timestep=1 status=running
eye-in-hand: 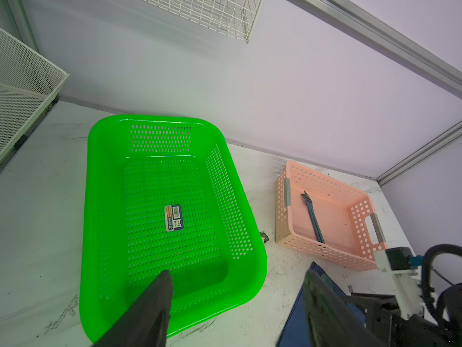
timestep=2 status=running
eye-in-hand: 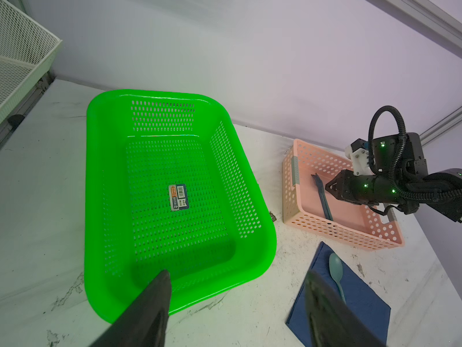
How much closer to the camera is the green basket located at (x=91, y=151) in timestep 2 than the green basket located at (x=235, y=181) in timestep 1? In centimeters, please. 11.6
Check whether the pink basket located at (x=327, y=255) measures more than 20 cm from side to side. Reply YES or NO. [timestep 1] YES.
